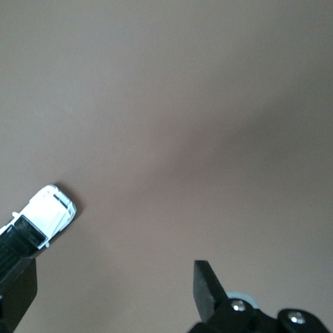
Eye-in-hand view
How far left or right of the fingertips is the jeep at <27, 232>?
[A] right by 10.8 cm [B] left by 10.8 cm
[B]
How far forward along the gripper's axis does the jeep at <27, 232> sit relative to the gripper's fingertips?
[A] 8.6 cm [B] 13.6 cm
[B]
